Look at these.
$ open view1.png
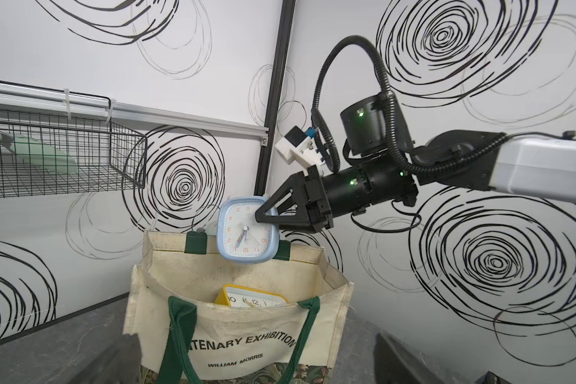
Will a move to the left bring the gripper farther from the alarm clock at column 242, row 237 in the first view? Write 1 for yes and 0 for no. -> 0
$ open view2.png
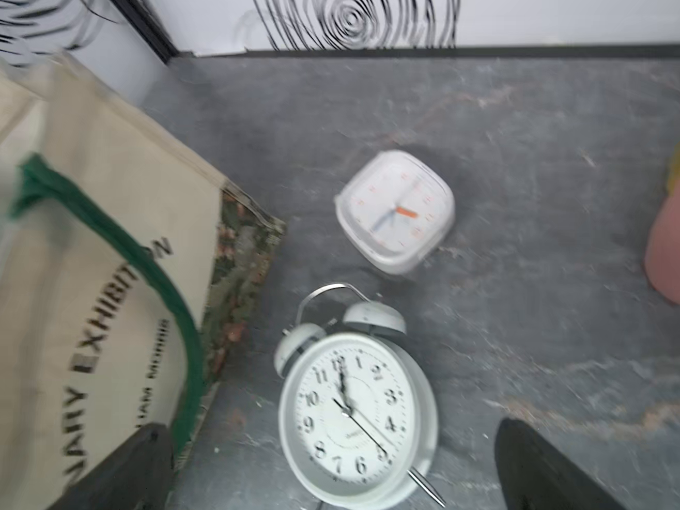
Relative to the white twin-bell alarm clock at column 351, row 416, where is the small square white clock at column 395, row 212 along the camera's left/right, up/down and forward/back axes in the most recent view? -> Right: 43mm, up: 140mm and forward: 65mm
